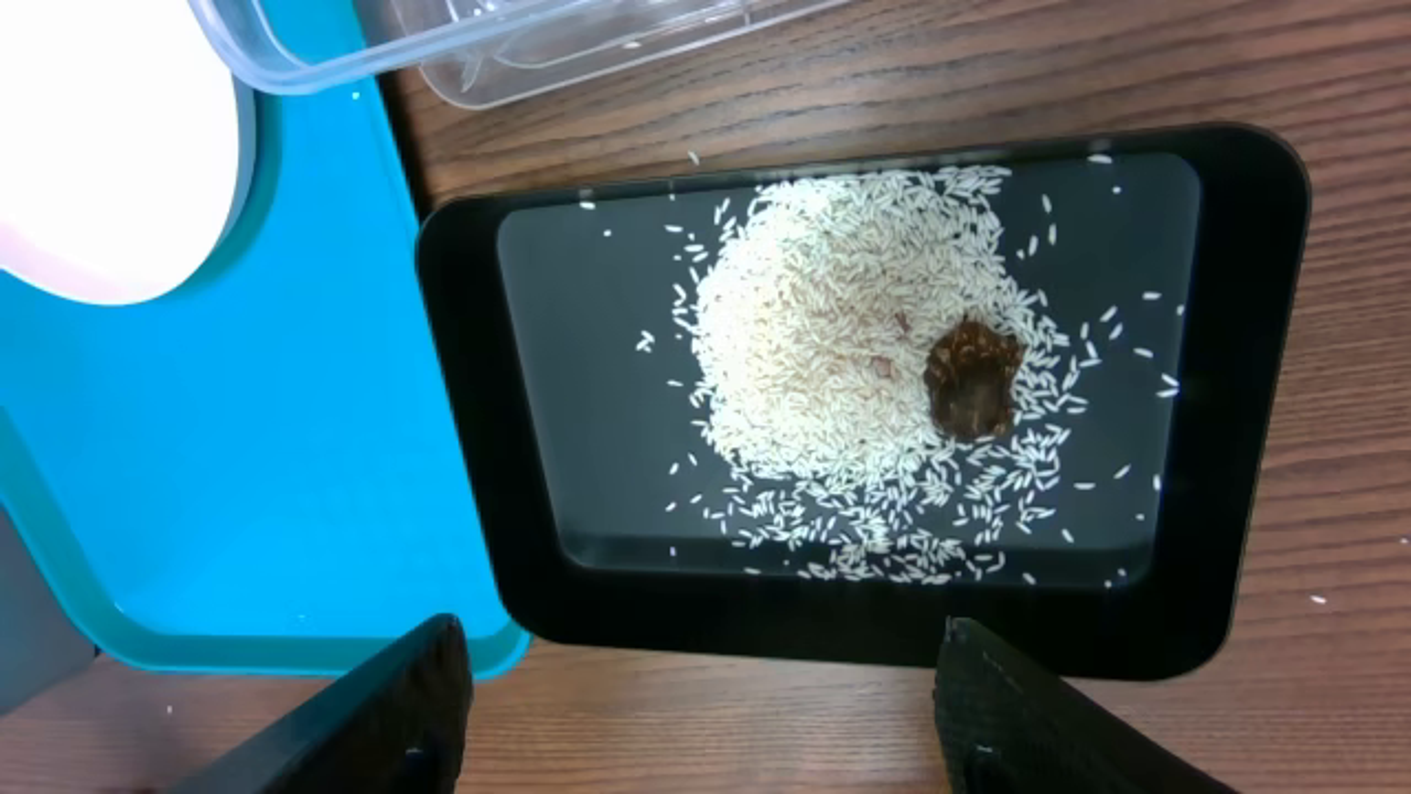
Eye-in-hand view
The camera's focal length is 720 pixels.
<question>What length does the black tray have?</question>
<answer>I'd put the black tray at 27.4 cm.</answer>
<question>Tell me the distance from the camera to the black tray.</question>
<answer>Its depth is about 33.0 cm.</answer>
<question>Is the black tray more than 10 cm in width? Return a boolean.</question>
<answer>true</answer>
